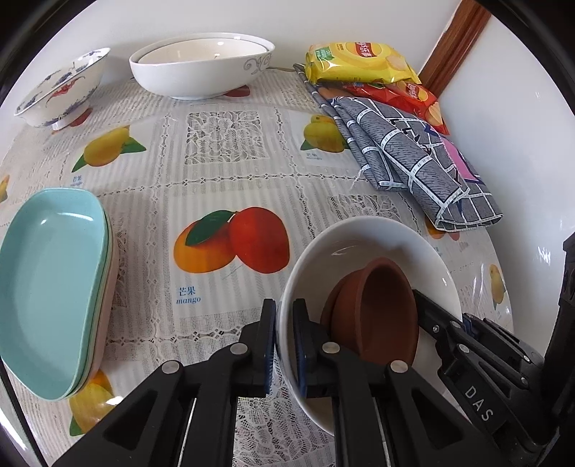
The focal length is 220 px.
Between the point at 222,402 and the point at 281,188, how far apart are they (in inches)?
6.52

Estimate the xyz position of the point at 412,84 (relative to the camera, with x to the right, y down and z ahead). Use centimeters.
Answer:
(24.9, -32.2, 28.4)

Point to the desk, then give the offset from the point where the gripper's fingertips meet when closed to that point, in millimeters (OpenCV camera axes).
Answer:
(223,172), offset (-52, -102, 47)

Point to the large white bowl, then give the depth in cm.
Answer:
(201,68), 15.5 cm

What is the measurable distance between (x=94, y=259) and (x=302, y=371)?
116mm

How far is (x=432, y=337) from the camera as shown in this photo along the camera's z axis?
118 mm

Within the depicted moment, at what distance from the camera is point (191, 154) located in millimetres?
178

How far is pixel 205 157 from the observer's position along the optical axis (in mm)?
181

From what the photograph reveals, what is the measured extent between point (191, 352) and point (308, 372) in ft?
0.281

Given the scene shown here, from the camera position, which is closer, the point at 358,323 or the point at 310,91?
the point at 358,323

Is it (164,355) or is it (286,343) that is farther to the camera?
(164,355)

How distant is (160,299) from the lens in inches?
5.03

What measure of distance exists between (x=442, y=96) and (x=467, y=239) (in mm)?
435

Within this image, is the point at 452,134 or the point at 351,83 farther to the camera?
the point at 452,134

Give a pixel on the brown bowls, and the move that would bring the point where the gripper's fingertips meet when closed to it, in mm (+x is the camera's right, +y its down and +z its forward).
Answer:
(373, 308), offset (57, 3, -1)

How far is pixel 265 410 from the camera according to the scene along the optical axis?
0.376ft

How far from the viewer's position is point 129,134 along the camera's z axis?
167mm

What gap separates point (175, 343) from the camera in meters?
0.119

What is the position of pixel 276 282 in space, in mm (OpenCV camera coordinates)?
(-5, 23, 152)

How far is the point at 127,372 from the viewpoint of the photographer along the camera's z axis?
101 millimetres
